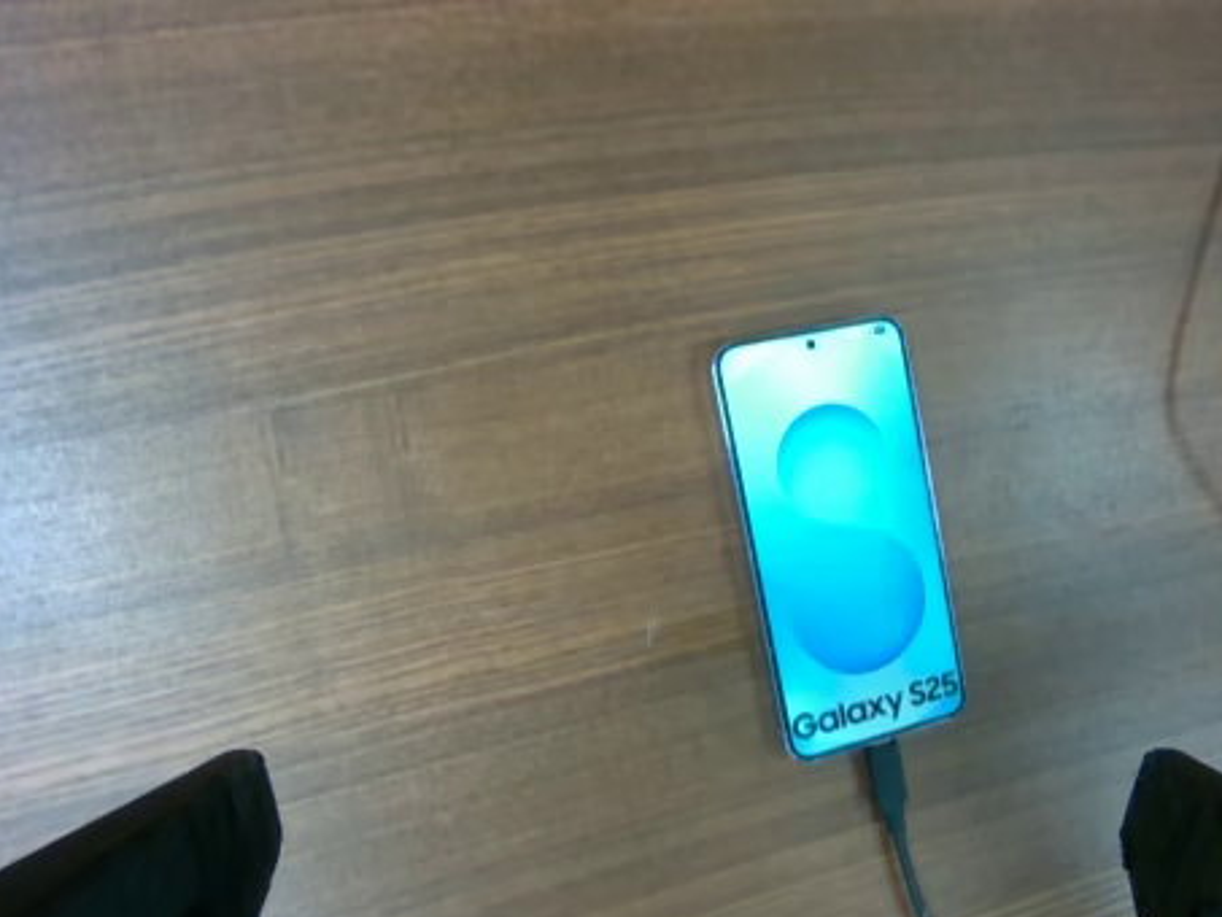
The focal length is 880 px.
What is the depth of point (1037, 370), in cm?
33.3
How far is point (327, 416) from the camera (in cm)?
26.8
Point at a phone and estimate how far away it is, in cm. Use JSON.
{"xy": [818, 392], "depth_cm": 30.0}
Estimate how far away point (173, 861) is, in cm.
7.7
